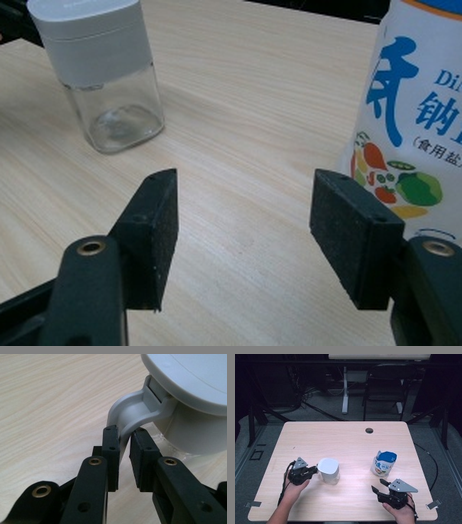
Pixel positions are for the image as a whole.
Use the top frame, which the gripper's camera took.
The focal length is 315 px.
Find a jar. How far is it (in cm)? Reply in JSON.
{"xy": [110, 94], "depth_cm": 26.2}
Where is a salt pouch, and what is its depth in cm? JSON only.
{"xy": [448, 122], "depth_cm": 12.3}
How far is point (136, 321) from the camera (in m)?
0.175
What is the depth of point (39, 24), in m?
0.221
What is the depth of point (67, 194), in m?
0.247
